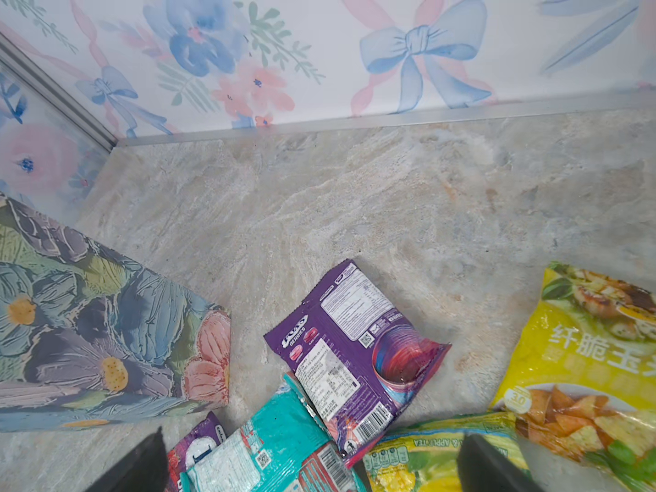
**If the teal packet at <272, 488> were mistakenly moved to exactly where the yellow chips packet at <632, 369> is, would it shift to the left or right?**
Right.

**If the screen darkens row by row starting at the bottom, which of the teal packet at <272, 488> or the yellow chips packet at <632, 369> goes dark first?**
The teal packet.

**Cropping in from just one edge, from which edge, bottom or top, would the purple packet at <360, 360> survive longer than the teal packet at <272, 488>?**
Bottom.

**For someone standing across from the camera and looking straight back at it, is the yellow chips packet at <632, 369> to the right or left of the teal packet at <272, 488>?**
Left.

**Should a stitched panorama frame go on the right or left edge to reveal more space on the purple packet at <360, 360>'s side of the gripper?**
Right.

